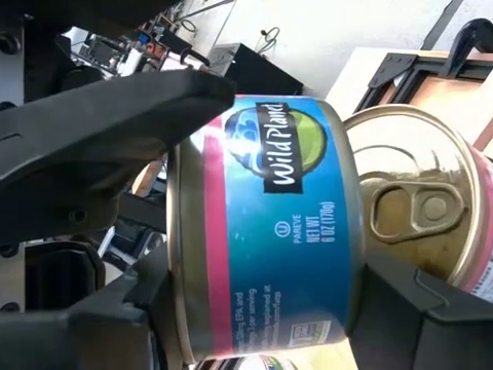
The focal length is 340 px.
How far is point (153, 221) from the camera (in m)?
0.50
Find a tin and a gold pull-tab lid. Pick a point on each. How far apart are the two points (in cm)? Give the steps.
Tin: at (265, 210), depth ≈ 7.5 cm
Gold pull-tab lid: at (439, 207), depth ≈ 9.6 cm
Offset across the image ≈ 5.2 cm
Depth offset = 9.6 - 7.5 = 2.1 cm
Distance = √(offset across the image² + depth offset²) = √(5.2² + 2.1²) = 5.6 cm
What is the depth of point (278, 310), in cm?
7.8
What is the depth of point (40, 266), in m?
0.11
